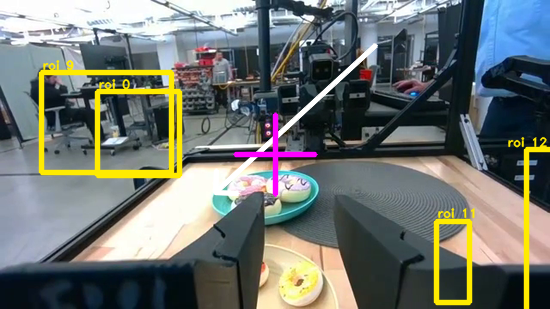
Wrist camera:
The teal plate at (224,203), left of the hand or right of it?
Left!
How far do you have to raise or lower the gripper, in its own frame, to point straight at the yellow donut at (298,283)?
Nudge it 167mm down.
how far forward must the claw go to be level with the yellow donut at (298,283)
131mm or so.
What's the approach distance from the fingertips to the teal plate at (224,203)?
323mm along the approach axis.
